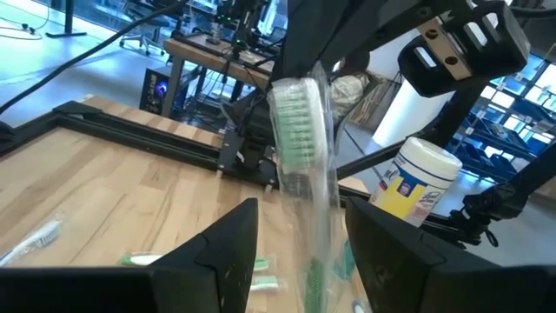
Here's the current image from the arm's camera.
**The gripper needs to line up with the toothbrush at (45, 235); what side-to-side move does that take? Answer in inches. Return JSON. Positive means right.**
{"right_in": -10.8}

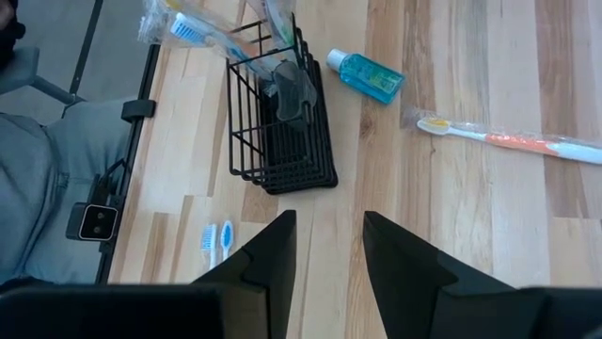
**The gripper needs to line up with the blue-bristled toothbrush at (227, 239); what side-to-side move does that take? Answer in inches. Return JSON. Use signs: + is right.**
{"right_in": -3.8}

